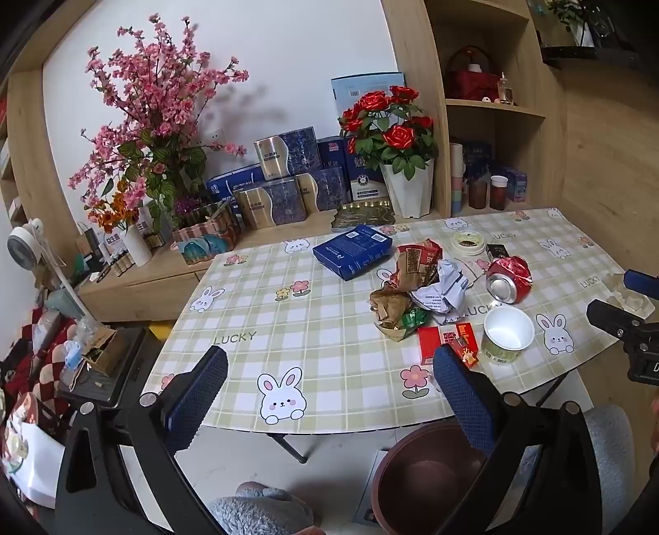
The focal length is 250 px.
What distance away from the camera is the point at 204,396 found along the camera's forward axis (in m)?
0.084

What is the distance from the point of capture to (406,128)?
566mm

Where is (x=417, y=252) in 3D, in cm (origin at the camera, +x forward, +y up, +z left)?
(37.3, 3.3, -13.8)

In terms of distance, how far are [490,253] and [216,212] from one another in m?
0.834

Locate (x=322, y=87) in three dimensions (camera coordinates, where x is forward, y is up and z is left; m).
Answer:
(0.806, 0.735, 0.020)

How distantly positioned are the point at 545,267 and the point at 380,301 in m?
0.439

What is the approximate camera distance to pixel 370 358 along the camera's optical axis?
377 mm

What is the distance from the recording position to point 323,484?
56.8 cm

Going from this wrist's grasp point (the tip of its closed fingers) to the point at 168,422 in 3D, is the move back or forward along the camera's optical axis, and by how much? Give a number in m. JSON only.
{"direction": "back", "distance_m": 0.071}

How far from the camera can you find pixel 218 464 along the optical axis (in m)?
0.640

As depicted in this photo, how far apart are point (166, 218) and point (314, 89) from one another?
0.920 metres

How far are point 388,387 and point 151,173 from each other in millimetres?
1026

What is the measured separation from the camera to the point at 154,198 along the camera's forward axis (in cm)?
91.3

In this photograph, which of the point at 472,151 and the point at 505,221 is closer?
the point at 505,221

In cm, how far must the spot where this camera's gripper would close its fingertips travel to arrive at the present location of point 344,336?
30.3

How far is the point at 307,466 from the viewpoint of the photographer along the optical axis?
2.050 feet

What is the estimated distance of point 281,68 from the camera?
0.755 m

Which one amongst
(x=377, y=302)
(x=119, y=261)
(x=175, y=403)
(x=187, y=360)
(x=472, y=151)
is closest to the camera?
(x=175, y=403)

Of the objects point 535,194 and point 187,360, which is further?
point 535,194

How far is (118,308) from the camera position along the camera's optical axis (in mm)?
1003

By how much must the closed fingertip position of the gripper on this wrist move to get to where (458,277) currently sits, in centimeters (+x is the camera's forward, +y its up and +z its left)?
(18.0, 3.0, -17.6)

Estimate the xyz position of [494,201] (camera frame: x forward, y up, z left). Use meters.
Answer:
(0.737, 0.257, -0.594)

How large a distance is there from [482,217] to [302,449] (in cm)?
92.9

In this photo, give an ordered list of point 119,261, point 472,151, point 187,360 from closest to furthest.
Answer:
point 187,360
point 472,151
point 119,261

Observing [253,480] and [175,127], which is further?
[175,127]

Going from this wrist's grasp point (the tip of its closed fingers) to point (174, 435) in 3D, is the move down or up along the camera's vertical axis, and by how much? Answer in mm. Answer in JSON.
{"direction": "down", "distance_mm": 19}

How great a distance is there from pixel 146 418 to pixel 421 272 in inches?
15.07
